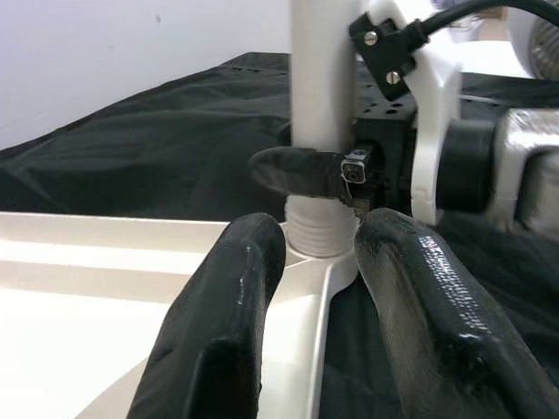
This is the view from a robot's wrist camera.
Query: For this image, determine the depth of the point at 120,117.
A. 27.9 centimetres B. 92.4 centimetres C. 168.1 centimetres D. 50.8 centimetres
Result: D. 50.8 centimetres
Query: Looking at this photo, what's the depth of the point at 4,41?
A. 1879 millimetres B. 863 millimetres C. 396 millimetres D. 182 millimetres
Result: C. 396 millimetres
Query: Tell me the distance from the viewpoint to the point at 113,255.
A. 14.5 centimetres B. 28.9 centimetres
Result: B. 28.9 centimetres
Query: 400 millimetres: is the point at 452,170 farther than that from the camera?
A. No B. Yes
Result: A. No
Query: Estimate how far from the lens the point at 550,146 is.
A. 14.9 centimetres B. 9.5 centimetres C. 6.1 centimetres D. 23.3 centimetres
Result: A. 14.9 centimetres
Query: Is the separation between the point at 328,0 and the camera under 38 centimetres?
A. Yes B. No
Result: A. Yes
